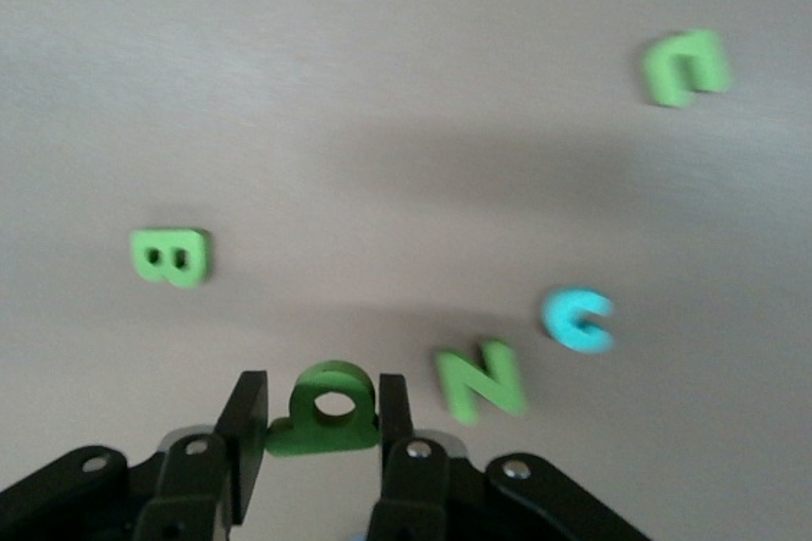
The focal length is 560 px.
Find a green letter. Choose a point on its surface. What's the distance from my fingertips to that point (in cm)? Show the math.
Where the fingertips would meet: at (321, 421), depth ~ 16.4 cm
Green letter: at (462, 377), depth ~ 23.6 cm
Ahead = object depth - fingertip depth = 23.6 - 16.4 = 7.2 cm
Right of the fingertips ~ 5.5 cm
Down from the fingertips ~ 0.8 cm
Total distance = sqrt(ahead**2 + right**2 + down**2) = sqrt(7.2**2 + 5.5**2 + 0.8**2) = 9.1 cm
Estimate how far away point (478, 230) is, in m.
0.233
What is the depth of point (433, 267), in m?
0.237
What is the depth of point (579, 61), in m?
0.218
